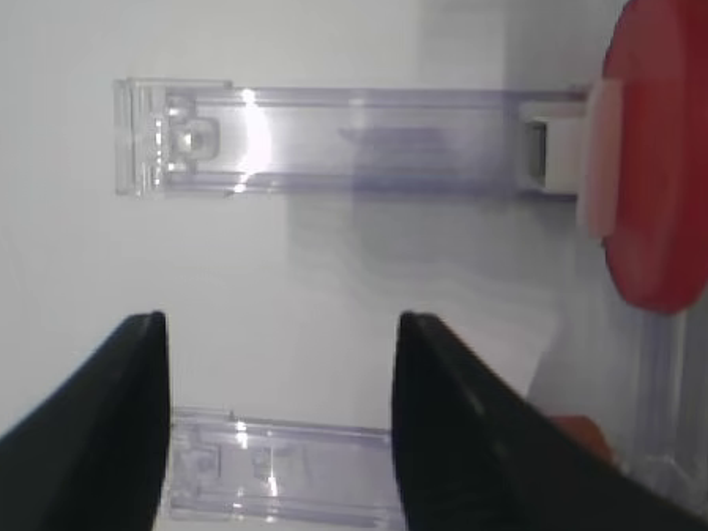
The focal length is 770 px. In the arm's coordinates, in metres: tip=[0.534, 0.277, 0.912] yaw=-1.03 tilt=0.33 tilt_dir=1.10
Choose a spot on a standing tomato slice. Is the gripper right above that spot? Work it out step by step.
Standing tomato slice: at (667, 145)
Going straight down, the gripper lands at: (346, 212)
Gap right in the picture ≈ 0.073 m
Gap up in the picture ≈ 0.028 m
Picture right, in the arm's axes = (cos(yaw), sin(yaw)) = (cos(-1.03), sin(-1.03)) = (0.515, -0.857)
Picture up, in the arm's axes = (-sin(yaw), cos(yaw)) = (0.857, 0.515)
Move = gap right * picture right + gap up * picture up = 0.073 * (0.515, -0.857) + 0.028 * (0.857, 0.515) = (0.062, -0.048) m
Target = tip + move = (0.534, 0.277) + (0.062, -0.048) = (0.596, 0.229) m
Length of the move = sqrt(0.062^2 + (-0.048)^2) = 0.078 m
Lined up (within 0.02 m)? 0.078 >= 0.02, so no
